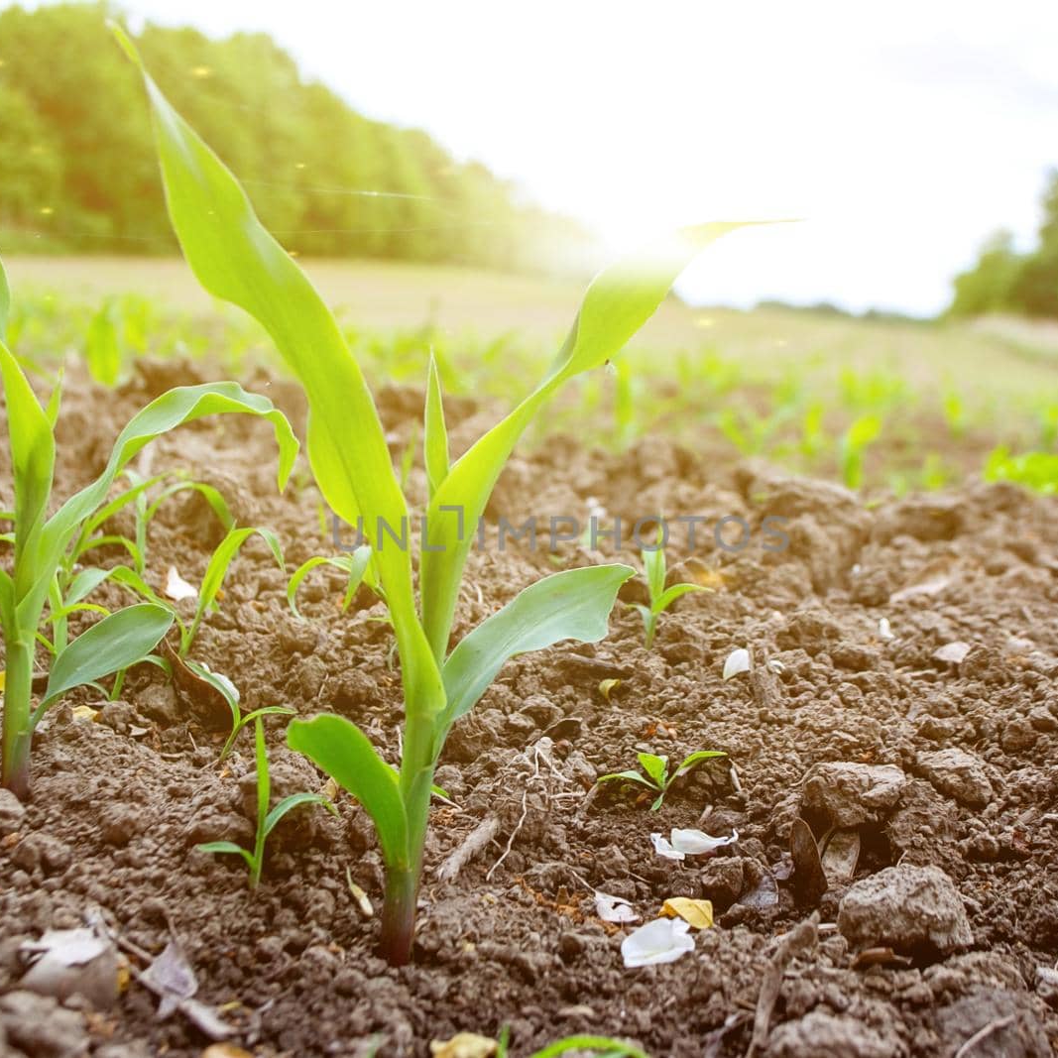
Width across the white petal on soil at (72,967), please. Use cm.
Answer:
1.5 centimetres
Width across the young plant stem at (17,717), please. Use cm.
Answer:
0.8 centimetres
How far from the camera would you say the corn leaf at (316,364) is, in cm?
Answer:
24.6 centimetres
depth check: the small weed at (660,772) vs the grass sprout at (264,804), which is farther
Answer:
The small weed
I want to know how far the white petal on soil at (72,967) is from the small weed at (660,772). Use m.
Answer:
0.161 metres
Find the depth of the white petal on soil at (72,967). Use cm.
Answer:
25.6 centimetres
